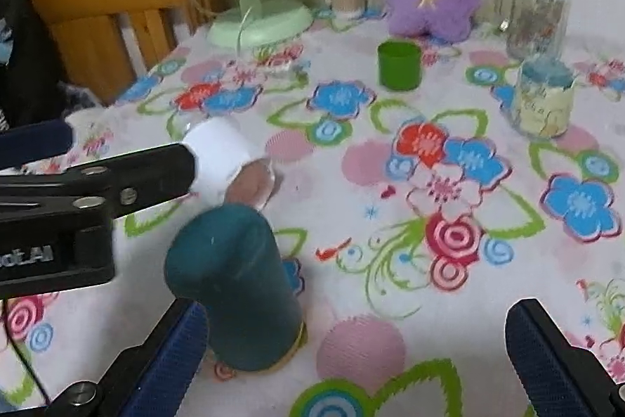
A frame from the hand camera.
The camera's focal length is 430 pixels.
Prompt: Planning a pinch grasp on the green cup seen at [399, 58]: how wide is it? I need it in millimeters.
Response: 50 millimeters.

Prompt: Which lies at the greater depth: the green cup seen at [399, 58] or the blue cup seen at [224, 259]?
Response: The green cup.

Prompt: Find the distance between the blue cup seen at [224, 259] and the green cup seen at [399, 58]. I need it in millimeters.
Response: 346 millimeters.

